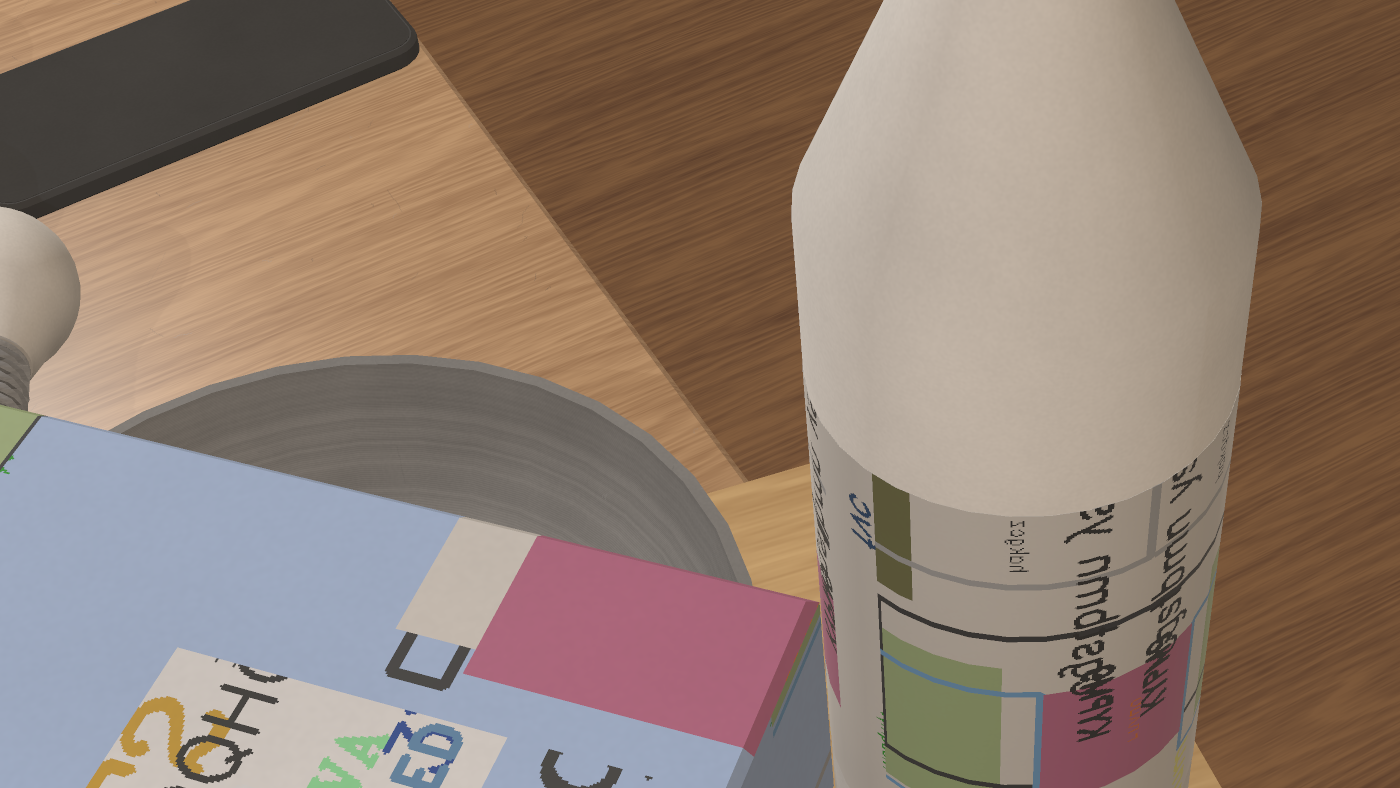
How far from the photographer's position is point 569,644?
0.168 metres

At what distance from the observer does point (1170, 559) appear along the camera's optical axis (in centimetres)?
38.0

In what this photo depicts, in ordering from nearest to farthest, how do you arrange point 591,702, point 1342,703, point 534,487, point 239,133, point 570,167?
point 591,702, point 534,487, point 239,133, point 1342,703, point 570,167

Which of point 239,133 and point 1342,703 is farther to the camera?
point 1342,703

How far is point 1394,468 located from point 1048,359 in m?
1.405

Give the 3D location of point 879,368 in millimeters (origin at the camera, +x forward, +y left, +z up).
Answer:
(349, -28, 4)

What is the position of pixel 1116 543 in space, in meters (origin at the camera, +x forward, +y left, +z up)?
(0.368, -0.070, -0.025)

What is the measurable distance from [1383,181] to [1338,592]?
0.455m

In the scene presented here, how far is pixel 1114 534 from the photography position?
36.6 cm

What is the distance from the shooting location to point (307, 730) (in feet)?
0.541

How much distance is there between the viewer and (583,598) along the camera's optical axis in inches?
6.74

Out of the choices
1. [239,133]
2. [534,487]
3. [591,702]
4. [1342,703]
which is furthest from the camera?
[1342,703]

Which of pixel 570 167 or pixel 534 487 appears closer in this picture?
pixel 534 487

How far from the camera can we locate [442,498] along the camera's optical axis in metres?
0.548

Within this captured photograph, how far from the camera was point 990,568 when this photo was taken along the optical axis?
1.217ft

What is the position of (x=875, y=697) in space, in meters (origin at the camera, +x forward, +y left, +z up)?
(0.417, -0.033, -0.057)

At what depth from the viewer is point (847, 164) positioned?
34.2cm

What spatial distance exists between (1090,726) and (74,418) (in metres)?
0.326

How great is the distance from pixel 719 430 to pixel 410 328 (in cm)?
112.4

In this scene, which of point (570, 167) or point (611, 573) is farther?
point (570, 167)

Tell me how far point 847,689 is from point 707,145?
62.36 inches

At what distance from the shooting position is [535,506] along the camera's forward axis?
0.540 meters

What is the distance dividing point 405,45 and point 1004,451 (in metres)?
0.402
